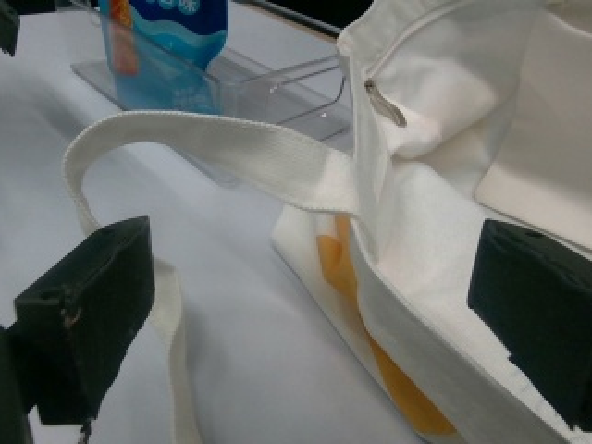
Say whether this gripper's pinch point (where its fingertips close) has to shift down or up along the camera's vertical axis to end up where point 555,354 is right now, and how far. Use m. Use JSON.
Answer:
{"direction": "down", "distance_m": 0.017}

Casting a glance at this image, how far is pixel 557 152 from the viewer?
282 mm

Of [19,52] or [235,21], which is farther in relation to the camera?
[235,21]

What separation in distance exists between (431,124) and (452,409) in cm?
16.0

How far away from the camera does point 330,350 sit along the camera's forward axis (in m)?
0.201

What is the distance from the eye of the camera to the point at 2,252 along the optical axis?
8.54 inches

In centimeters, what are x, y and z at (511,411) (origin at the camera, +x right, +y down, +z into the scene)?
(5.0, 4.4, 9.6)

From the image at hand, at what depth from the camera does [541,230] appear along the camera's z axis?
0.292 metres

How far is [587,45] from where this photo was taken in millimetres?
238

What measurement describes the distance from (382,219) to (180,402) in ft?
0.387

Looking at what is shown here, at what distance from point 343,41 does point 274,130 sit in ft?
0.362

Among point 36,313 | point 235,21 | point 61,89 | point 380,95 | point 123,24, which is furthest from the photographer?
point 235,21

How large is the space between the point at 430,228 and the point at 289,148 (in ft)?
0.298

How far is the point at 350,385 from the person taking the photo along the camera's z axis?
0.189 meters

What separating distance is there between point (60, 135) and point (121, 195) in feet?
0.318

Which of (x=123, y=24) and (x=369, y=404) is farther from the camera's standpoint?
(x=123, y=24)

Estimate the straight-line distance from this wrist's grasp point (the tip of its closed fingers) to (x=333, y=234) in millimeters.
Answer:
93

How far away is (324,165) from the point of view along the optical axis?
0.440 ft

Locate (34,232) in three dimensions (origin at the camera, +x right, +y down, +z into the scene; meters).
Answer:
(-0.158, 0.006, 0.232)

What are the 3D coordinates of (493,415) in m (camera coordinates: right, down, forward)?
(0.050, 0.049, 0.105)

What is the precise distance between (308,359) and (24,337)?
0.500 feet

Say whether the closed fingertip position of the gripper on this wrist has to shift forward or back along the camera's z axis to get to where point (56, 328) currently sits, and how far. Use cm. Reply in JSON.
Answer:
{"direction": "back", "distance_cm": 5.4}

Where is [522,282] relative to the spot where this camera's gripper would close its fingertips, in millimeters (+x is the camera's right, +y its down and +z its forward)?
(42, 5, -32)

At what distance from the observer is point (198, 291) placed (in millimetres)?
217

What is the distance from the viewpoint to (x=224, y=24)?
0.276 m

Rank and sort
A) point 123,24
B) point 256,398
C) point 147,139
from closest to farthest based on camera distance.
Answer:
point 147,139 < point 256,398 < point 123,24

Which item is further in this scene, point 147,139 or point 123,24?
point 123,24
